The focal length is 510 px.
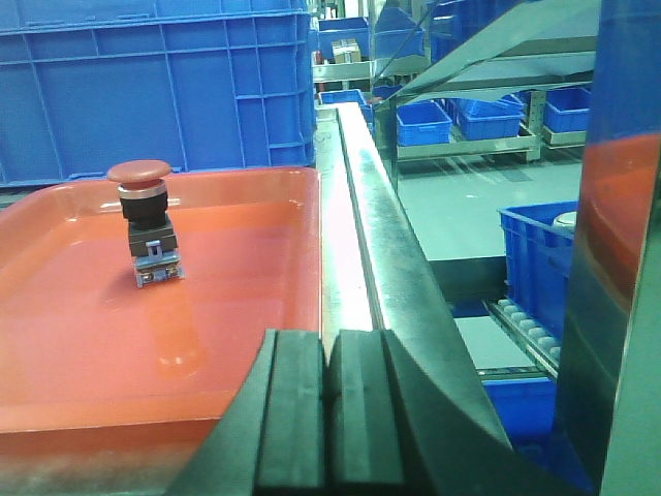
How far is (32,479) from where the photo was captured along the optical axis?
0.187 m

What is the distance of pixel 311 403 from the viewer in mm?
87

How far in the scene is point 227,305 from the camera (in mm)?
308

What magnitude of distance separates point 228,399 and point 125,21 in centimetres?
44.5

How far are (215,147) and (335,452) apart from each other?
0.516 meters

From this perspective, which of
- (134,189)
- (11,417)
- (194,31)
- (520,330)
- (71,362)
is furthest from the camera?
(520,330)

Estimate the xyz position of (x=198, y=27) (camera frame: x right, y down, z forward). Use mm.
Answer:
(-132, -208, 511)

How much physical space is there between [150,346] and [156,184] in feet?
0.341

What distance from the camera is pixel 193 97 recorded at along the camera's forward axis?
53.8 centimetres

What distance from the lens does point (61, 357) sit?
272 millimetres

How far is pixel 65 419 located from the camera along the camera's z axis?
7.53 inches

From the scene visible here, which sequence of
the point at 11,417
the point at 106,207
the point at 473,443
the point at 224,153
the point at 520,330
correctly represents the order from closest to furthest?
the point at 473,443 < the point at 11,417 < the point at 106,207 < the point at 224,153 < the point at 520,330

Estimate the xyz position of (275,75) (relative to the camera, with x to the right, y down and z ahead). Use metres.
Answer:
(-0.058, -0.167, 0.532)

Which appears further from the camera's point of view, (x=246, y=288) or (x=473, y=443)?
(x=246, y=288)

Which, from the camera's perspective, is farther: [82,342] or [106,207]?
[106,207]

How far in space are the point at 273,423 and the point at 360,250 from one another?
263 mm

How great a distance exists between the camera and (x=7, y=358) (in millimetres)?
276

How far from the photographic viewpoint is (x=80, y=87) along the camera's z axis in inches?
20.97

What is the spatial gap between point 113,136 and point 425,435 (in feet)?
1.826

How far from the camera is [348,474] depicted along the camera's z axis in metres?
0.072

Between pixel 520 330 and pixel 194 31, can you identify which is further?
pixel 520 330

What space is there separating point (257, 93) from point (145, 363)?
351 mm

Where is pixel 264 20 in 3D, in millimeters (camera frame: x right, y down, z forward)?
(-66, -215, 509)
